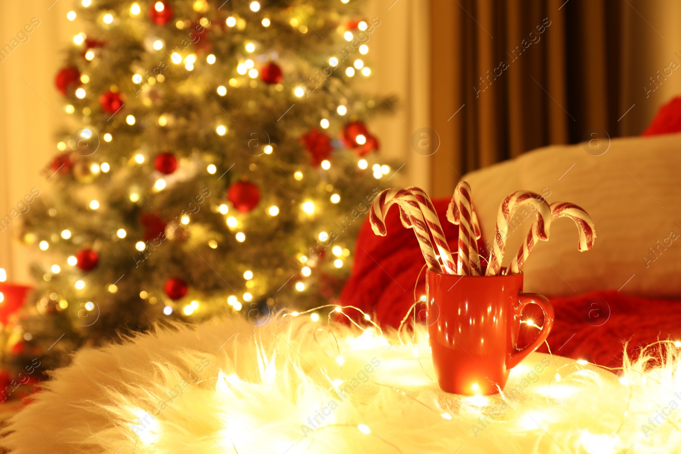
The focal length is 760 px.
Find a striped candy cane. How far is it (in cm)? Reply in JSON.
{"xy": [466, 230], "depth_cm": 65.2}
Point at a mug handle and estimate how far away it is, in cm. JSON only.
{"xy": [544, 327], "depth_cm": 66.2}
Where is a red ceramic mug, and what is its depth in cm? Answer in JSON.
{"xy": [479, 329], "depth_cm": 64.9}
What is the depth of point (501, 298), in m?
0.649
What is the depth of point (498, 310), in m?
0.650
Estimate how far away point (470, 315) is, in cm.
64.8
